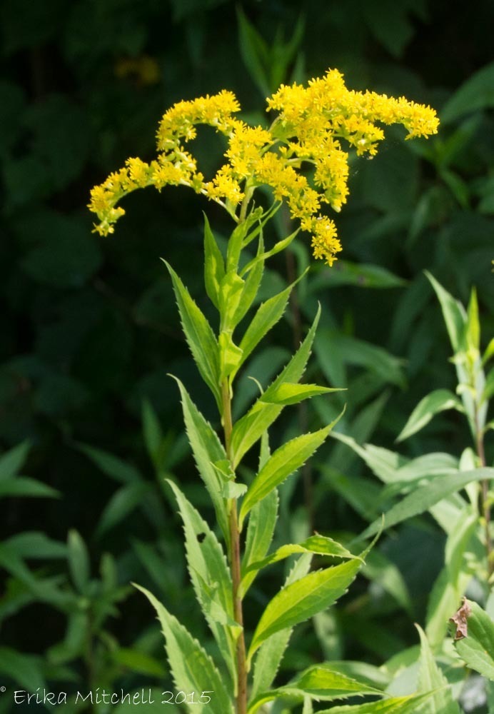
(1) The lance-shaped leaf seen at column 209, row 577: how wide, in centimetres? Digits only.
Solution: 1.7
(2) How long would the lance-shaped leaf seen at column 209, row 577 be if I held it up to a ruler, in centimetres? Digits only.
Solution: 9.0
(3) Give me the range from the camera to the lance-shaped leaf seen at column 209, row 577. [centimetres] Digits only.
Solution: 59.8
